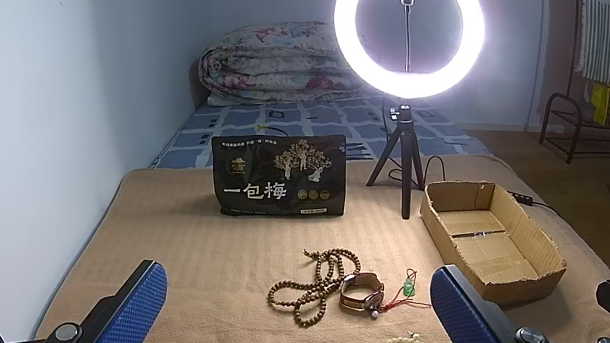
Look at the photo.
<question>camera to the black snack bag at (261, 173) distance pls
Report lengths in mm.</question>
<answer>562 millimetres</answer>
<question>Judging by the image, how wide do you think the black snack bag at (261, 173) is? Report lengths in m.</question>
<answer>0.140 metres</answer>
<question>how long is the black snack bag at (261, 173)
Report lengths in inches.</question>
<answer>9.2 inches</answer>
